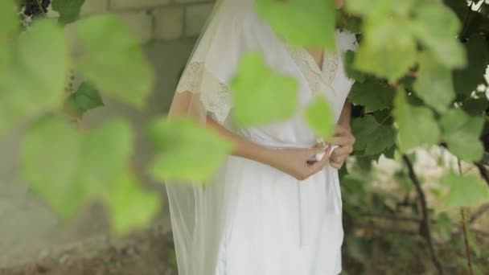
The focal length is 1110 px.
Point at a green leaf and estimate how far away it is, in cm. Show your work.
Position in the image: (53, 165)
Opposite edges: (43, 118), (65, 218)
Span in pixels = √((65 − 43)² + (218 − 118)²) = 102 px
Physical span ≈ 9.0 cm
Distance from the camera = focal length × physical span ÷ span in pixels = 1110 × 9.0 ÷ 102 = 97.9 cm
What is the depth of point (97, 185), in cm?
96.5
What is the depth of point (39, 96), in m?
0.971
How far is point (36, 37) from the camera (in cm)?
99.6
